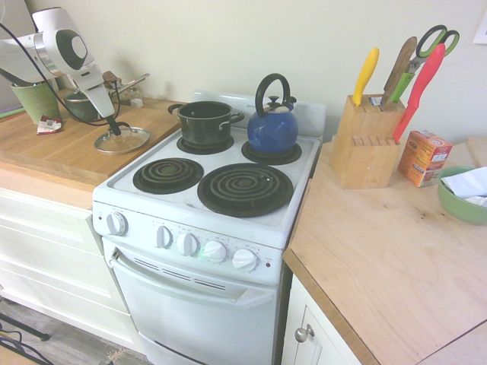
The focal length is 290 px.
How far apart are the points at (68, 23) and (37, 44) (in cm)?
11.0
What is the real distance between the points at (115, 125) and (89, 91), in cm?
15.1
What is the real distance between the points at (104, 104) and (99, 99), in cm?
1.8
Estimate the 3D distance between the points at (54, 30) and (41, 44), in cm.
4.2
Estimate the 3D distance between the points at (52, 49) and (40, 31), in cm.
5.7
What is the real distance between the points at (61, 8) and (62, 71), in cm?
15.4
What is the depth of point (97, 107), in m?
0.77
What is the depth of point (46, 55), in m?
0.64
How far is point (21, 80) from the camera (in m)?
0.67
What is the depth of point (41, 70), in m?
0.66
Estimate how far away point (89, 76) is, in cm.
74.8
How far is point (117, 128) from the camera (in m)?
0.90
